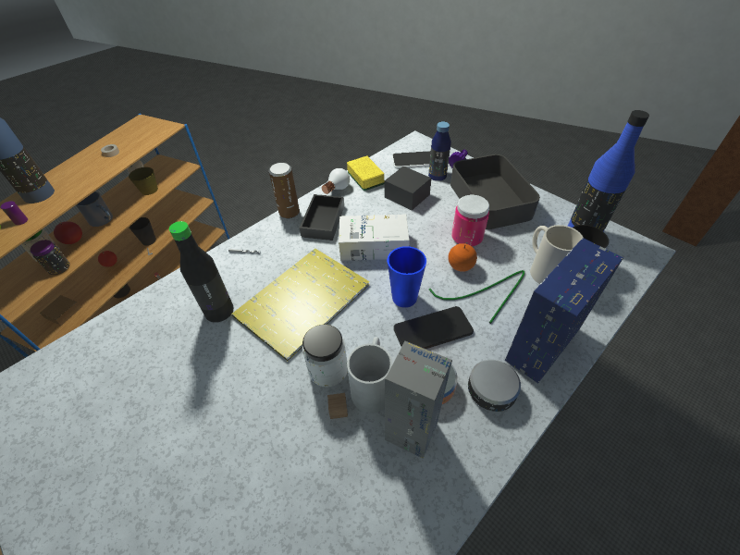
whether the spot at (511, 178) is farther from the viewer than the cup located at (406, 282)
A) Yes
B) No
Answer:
A
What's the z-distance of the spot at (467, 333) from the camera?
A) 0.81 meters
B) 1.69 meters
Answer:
A
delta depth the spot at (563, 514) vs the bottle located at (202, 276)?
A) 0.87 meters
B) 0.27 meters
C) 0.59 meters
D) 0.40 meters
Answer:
C
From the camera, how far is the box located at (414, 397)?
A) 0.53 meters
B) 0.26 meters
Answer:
A
